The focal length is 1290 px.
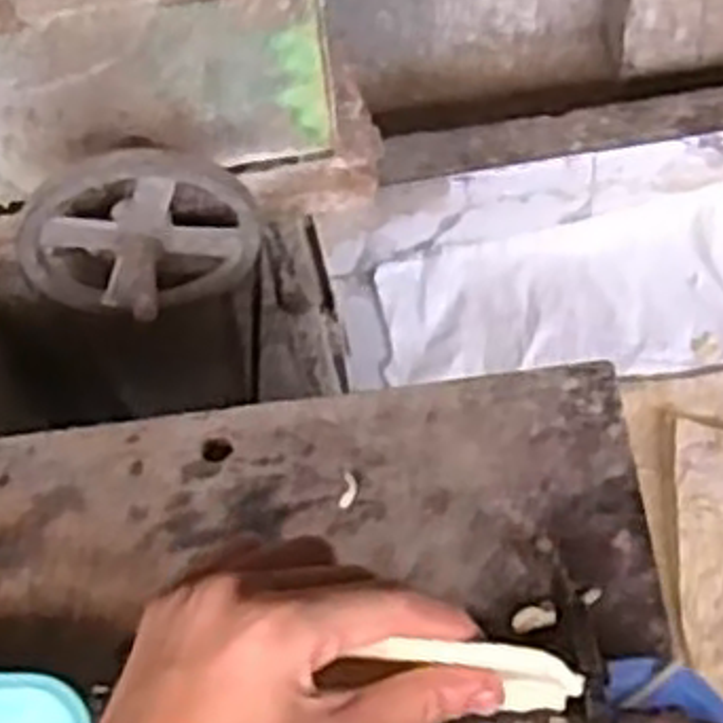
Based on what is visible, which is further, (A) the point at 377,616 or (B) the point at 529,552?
(B) the point at 529,552

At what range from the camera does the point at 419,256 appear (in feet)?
5.973

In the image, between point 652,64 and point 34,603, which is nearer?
point 34,603

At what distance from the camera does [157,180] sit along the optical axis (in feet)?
3.358

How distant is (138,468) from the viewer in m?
0.806

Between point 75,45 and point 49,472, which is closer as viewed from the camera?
point 49,472

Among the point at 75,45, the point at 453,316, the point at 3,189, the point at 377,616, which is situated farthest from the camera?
the point at 453,316

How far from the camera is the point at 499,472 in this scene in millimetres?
777

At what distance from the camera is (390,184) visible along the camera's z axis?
170.1 centimetres

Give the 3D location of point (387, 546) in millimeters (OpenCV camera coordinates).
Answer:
(15, 106, 757)

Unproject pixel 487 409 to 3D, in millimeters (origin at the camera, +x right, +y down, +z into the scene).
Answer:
(78, 29, 799)

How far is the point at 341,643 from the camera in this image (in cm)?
39.1

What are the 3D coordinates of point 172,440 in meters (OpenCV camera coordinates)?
(-0.119, 0.049, 0.815)

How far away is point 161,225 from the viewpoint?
41.20 inches

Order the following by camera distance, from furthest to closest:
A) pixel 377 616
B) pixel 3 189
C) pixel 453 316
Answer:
1. pixel 453 316
2. pixel 3 189
3. pixel 377 616

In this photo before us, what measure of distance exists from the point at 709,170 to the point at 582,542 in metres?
1.138

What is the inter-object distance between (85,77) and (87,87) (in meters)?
0.016

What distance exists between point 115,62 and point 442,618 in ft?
2.398

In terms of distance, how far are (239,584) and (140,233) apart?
68.7 centimetres

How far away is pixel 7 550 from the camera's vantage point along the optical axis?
0.786 meters

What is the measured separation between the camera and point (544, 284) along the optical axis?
1.812m

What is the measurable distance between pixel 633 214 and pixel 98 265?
3.128ft

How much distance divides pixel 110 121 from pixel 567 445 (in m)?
0.523
